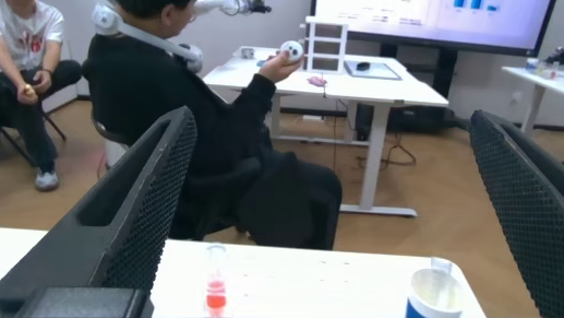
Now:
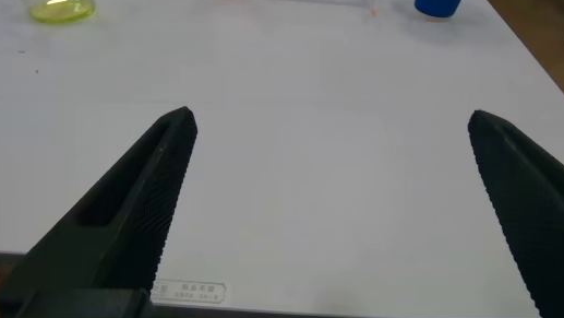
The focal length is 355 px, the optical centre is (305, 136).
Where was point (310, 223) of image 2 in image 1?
out of view
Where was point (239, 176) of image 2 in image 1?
out of view
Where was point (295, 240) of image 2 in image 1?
out of view
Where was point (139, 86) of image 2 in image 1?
out of view
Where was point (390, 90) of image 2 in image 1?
out of view
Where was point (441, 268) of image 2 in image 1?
out of view
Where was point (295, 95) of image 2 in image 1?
out of view
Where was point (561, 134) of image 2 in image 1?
out of view
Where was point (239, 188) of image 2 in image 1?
out of view
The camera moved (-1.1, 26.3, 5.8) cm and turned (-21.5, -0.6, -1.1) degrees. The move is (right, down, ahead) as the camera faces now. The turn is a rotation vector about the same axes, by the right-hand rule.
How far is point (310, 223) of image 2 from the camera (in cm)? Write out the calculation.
Same point in image 1: out of view, so can't triangulate
Depth by eye ≈ 25.3 cm
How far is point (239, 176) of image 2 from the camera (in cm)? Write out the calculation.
Same point in image 1: out of view, so can't triangulate
Depth by eye ≈ 27.8 cm
